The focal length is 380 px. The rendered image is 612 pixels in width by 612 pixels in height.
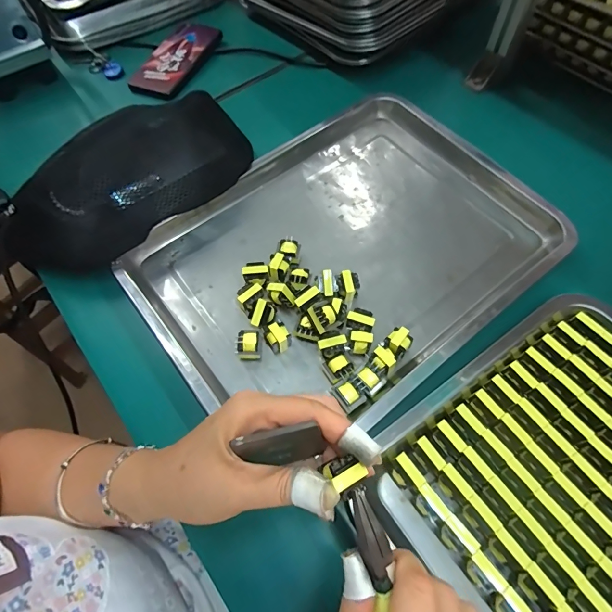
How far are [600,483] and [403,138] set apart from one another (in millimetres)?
406

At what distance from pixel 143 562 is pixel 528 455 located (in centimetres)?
29.1

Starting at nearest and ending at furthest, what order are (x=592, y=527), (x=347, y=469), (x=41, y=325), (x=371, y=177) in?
(x=347, y=469) → (x=592, y=527) → (x=371, y=177) → (x=41, y=325)

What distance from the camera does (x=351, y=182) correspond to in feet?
1.443

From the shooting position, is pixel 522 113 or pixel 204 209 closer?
pixel 204 209

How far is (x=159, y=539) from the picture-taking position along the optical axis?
341mm

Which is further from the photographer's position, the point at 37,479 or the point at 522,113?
the point at 522,113

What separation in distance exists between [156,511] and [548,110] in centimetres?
64.3

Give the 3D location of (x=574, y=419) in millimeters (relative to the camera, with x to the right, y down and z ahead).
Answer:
(204, 86, 288)

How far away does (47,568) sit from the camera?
0.711 feet

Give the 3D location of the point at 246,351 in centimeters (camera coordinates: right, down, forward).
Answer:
(-5.2, 4.0, 32.8)

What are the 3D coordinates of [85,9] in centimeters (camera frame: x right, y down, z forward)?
(-32.9, -44.3, 56.6)

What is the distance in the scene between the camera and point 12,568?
0.200 meters

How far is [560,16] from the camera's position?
0.484 meters

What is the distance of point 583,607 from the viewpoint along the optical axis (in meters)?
0.235

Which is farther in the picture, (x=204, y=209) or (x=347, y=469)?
(x=204, y=209)

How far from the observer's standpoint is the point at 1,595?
0.633ft

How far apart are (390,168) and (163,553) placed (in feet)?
1.492

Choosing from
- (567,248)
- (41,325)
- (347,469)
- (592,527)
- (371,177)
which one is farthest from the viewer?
(41,325)

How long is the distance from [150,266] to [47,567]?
0.255m

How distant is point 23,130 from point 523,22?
726 mm

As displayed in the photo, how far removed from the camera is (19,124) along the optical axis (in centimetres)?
58.5

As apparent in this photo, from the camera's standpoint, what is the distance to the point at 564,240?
1.222 ft
